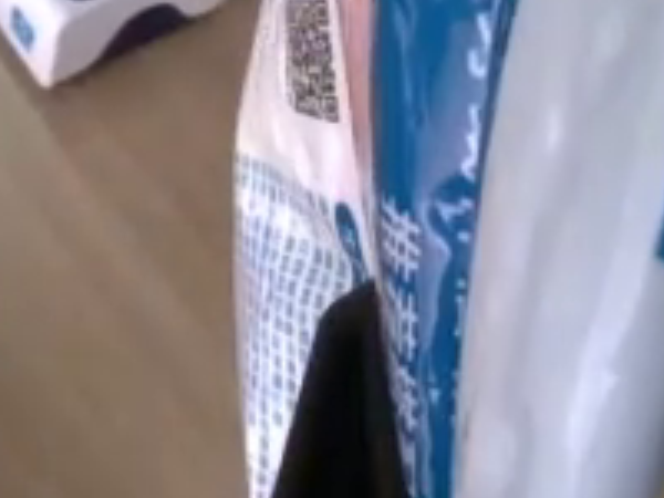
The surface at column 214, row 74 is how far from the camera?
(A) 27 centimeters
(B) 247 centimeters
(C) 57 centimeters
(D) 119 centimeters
C
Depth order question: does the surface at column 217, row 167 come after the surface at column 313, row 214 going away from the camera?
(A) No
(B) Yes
B
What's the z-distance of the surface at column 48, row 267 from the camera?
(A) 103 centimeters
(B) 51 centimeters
B
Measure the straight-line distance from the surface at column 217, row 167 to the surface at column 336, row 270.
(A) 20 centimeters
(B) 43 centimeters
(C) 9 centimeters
B
